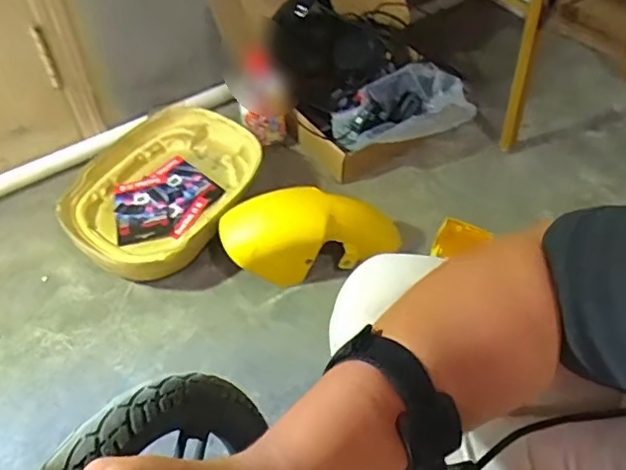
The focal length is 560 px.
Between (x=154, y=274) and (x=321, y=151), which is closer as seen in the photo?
(x=154, y=274)

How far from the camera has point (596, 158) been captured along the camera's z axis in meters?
1.281

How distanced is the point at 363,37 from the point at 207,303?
2.247 ft

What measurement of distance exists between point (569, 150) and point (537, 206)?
0.203 m

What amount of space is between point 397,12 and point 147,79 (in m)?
0.591

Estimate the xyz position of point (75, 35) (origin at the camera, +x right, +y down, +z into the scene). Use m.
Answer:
(-0.453, -0.381, 1.062)

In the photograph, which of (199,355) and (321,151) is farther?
(321,151)

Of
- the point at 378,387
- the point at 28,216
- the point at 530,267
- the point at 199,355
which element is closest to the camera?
the point at 378,387

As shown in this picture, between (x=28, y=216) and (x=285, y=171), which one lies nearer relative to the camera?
(x=28, y=216)

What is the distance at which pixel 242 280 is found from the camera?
39.95 inches

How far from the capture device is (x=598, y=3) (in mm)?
1233

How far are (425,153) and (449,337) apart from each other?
95.4 cm

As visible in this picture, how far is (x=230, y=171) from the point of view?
3.600 ft

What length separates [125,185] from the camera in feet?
3.517

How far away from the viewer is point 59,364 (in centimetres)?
92.0

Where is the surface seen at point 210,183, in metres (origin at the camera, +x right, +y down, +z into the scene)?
(-0.200, -0.101, 1.090)

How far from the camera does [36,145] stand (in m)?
1.142

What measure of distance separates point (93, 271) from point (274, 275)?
1.133 ft

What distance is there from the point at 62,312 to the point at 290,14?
2.348 ft

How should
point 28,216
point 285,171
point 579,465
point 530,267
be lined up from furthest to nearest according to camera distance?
point 285,171 > point 28,216 > point 579,465 > point 530,267

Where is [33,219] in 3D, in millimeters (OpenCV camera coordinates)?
(-546, -30, 1086)

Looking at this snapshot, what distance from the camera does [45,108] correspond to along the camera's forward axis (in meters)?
1.104

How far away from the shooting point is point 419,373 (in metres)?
0.286
